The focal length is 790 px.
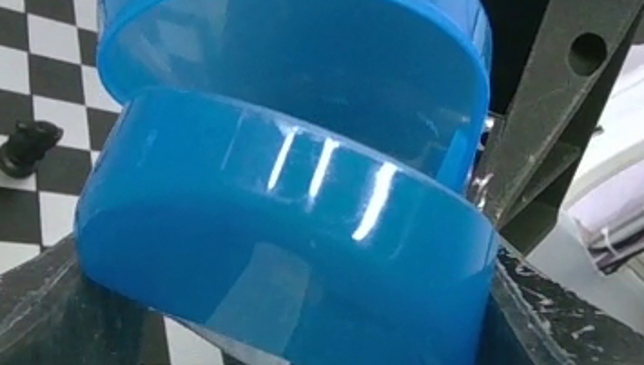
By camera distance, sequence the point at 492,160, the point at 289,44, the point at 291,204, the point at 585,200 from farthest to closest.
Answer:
the point at 585,200, the point at 492,160, the point at 289,44, the point at 291,204

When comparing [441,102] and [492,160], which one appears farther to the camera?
[492,160]

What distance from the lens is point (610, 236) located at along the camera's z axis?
888 mm

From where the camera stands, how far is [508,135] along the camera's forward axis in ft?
0.552

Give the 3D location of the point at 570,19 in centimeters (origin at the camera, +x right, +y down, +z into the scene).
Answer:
(5.4, -3.6, 16.7)

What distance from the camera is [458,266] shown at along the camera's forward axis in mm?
101

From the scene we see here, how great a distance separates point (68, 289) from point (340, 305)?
0.035 meters

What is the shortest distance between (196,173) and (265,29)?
30mm

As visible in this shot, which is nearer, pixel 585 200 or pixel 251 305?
pixel 251 305

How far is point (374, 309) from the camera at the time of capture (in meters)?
0.098

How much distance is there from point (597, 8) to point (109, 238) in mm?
117

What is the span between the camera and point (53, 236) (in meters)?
0.451

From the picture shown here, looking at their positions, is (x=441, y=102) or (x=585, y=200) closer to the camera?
(x=441, y=102)

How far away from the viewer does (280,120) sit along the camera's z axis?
0.095 meters

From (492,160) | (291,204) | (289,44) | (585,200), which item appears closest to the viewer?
(291,204)

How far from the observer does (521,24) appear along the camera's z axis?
18.6 centimetres

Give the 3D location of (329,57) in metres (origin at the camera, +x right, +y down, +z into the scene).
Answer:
(0.001, -0.019, 0.118)

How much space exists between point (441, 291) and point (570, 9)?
3.65 inches

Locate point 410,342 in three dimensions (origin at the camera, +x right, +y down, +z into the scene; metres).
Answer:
(0.011, 0.020, 0.102)

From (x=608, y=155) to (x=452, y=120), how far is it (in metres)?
0.422

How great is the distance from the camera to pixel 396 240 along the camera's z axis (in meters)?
0.096

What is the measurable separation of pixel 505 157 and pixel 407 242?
0.078 m

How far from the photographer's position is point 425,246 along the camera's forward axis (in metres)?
0.098
